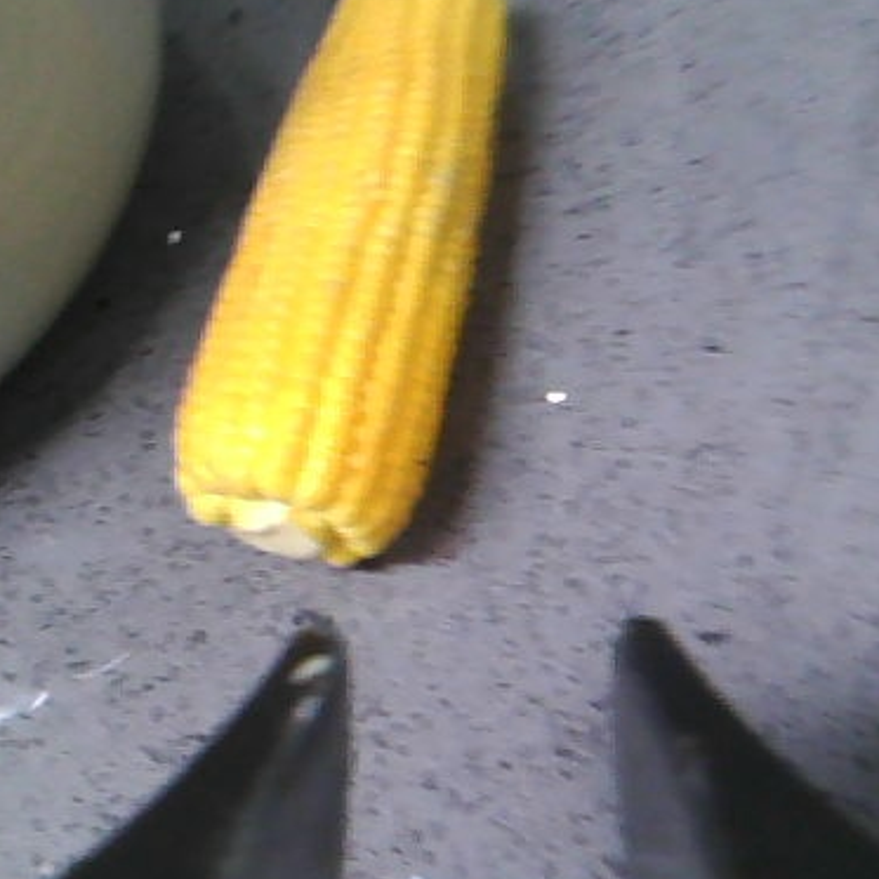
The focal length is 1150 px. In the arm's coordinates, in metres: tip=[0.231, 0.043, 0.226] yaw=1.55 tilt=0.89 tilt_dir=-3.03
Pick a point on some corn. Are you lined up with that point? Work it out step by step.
Corn: pixel (309, 415)
Where the gripper would land if lowered vertically: (580, 858)
Gap right in the image ≈ -0.041 m
Gap up in the image ≈ 0.072 m
Image right, in the arm's axes = (cos(yaw), sin(yaw)) = (cos(1.55), sin(1.55)) = (0.021, 1.000)
Image up, in the arm's axes = (-sin(yaw), cos(yaw)) = (-1.000, 0.021)
Move = gap right × image right + gap up × image up = -0.041 × (0.021, 1.000) + 0.072 × (-1.000, 0.021) = (-0.073, -0.039) m
New position = tip + move = (0.231, 0.043) + (-0.073, -0.039) = (0.158, 0.004) m
Distance to move = √((-0.073)² + (-0.039)²) = 0.083 m
Lined up (within 0.02 m)? 0.083 ≥ 0.02, so no
